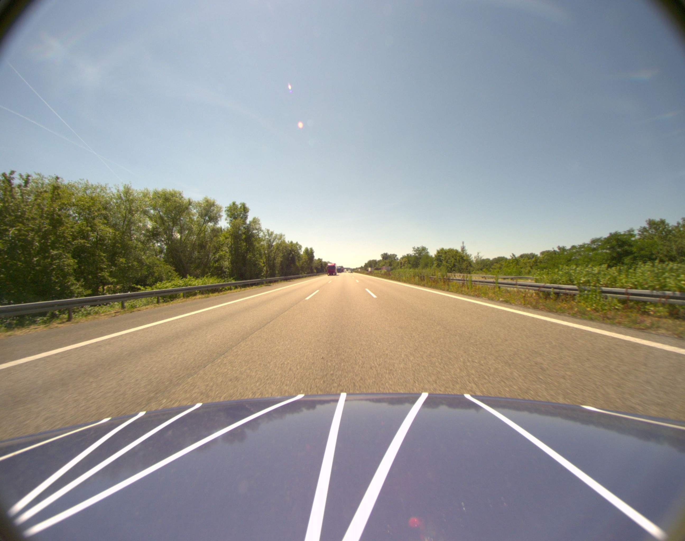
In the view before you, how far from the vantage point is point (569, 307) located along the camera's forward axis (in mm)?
8596

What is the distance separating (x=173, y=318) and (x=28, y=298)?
6.37m

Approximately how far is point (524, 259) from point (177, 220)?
55542mm

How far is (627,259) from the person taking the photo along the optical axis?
26.2 m

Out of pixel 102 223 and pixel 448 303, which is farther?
pixel 102 223

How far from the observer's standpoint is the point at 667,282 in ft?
20.6

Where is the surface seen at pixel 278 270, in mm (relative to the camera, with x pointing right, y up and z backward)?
(-12919, 610, -47659)

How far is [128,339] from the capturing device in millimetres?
6335

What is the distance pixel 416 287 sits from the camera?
2060 cm

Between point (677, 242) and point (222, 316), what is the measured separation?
42187 mm

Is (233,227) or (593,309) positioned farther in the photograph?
(233,227)

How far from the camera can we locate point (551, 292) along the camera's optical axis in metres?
9.12

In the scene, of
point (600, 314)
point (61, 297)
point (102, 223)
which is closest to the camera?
point (600, 314)

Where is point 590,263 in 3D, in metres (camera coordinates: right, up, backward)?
(31.14, 1.23, -30.38)

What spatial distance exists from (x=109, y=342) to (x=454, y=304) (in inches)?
461

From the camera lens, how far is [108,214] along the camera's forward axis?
1719 cm

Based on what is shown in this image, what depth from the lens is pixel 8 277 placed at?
9.80 meters

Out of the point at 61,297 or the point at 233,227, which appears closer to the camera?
the point at 61,297

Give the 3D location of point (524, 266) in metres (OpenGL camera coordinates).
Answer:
(34.05, 1.23, -45.35)

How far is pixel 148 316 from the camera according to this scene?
9710mm

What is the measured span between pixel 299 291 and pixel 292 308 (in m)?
9.14

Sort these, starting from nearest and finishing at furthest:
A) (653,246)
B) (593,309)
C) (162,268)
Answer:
1. (593,309)
2. (162,268)
3. (653,246)

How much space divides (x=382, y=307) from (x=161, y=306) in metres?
11.2
